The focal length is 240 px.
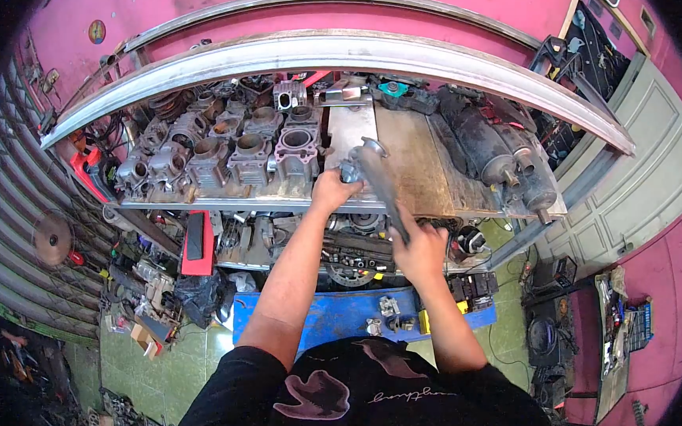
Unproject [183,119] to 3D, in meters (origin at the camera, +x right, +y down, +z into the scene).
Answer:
(-0.475, -0.285, 0.586)

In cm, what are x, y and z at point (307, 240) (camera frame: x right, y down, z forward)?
(-6.1, 5.0, 43.8)

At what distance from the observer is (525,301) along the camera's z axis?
4.216 feet

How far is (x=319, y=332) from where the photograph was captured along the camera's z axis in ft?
3.08

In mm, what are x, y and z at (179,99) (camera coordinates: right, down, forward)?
(-594, -425, 678)

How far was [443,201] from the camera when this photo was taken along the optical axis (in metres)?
0.57

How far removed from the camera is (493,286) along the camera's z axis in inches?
36.10

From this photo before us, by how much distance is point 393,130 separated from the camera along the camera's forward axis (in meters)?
0.70

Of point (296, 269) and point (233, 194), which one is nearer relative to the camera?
point (296, 269)

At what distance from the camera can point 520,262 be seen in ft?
4.88

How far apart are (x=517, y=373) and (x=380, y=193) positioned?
5.509ft

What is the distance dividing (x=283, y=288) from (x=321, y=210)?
176 millimetres

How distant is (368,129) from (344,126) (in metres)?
0.07

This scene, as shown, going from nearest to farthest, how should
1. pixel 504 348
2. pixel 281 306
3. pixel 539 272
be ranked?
pixel 281 306
pixel 504 348
pixel 539 272

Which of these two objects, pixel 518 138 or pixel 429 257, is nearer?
pixel 429 257

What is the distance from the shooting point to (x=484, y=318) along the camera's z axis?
928 millimetres

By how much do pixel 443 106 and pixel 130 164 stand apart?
985 millimetres

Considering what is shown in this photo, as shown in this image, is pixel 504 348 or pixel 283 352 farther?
pixel 504 348

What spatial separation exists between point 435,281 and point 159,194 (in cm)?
73.3

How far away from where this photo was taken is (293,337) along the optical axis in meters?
0.35

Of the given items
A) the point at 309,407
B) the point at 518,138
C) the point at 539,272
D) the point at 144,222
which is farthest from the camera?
the point at 539,272

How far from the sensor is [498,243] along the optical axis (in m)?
1.55

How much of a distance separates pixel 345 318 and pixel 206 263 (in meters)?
0.68
